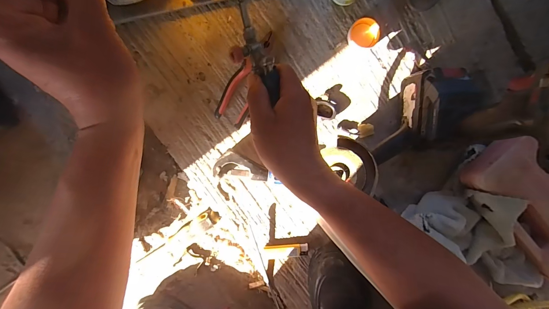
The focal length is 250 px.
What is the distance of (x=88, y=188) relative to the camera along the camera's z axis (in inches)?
8.17

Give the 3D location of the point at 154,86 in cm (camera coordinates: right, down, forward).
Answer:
(-20.2, -11.5, 42.8)

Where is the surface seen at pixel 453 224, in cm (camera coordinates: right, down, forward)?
(28.0, 10.8, 39.5)

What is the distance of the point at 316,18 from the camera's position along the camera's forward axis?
420mm

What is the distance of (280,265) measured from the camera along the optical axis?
479 millimetres

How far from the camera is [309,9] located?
0.417m

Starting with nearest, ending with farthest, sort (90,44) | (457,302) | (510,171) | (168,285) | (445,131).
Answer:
1. (90,44)
2. (457,302)
3. (445,131)
4. (510,171)
5. (168,285)

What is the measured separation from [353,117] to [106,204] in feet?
1.237

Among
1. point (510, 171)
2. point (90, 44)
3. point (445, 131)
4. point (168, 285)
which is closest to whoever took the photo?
point (90, 44)

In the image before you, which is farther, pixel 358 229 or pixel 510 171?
pixel 510 171

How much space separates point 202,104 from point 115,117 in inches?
8.81

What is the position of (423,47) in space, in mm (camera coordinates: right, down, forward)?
(252, -182, 430)

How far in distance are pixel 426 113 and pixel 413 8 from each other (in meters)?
0.191

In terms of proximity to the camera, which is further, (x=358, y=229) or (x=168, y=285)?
(x=168, y=285)

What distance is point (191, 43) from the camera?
0.421 metres

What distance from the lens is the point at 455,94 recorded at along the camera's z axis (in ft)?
1.114

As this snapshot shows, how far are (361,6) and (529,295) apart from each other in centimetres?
61.8

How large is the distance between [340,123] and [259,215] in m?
0.219

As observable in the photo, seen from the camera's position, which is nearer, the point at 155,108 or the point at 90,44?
the point at 90,44

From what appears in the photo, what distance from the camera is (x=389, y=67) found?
0.433 meters

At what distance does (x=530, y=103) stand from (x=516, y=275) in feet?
1.170

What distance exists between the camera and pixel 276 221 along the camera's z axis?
1.528 feet

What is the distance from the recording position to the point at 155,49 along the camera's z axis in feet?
1.397
